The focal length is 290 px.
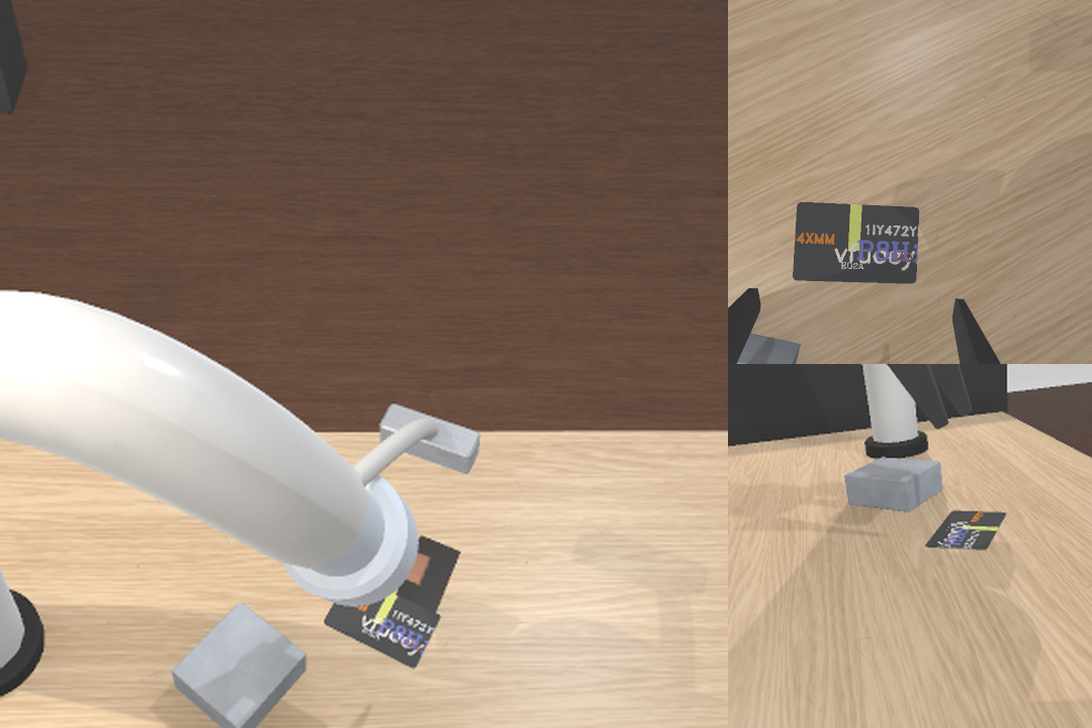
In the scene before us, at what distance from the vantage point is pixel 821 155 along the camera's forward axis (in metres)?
0.198

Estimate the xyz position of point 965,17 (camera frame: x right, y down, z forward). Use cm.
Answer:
(4.0, -12.2, 21.9)

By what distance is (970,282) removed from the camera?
211 millimetres

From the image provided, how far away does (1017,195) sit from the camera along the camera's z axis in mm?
219

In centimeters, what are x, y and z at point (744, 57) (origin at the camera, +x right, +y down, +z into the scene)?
(-11.7, -8.8, 19.3)

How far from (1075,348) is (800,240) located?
0.213 meters

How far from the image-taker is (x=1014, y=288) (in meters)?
0.216

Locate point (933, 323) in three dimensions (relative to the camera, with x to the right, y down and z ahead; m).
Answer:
(0.015, 0.100, 0.206)

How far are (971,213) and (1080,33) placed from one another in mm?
161

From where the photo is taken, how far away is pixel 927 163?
21.0 cm

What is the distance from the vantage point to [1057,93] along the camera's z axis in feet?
0.745

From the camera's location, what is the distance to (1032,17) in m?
0.227

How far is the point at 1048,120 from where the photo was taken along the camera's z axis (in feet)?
0.739

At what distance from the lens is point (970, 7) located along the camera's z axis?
8.64 inches

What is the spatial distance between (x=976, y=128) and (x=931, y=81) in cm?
4.7
